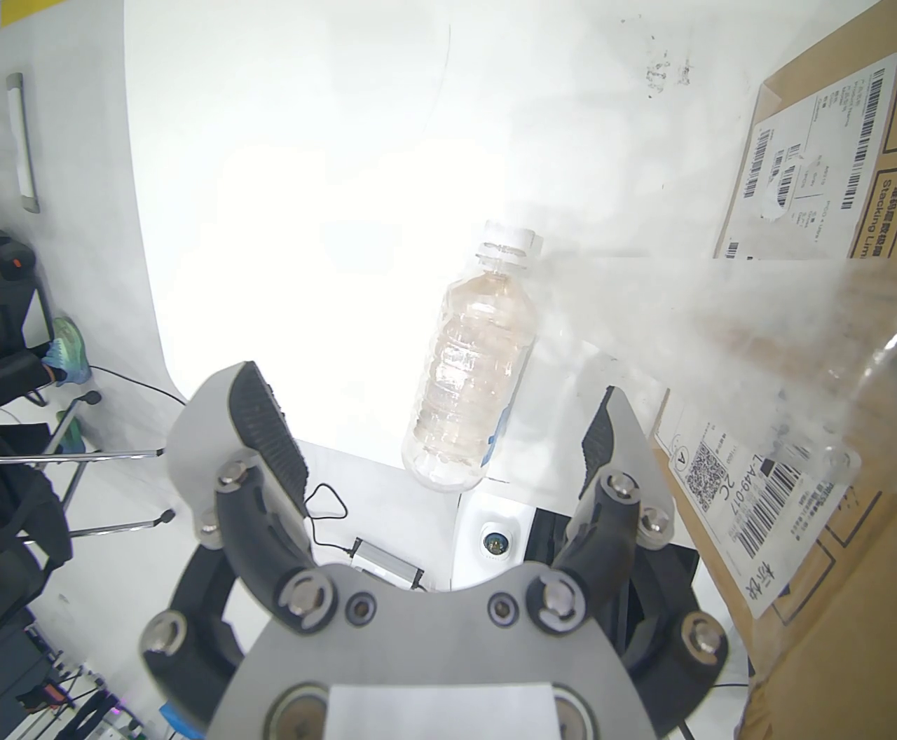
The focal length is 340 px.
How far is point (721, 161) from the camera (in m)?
0.178
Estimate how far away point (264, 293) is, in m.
0.290
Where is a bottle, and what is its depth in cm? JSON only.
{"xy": [487, 317], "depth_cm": 19.5}
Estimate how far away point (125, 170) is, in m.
0.963
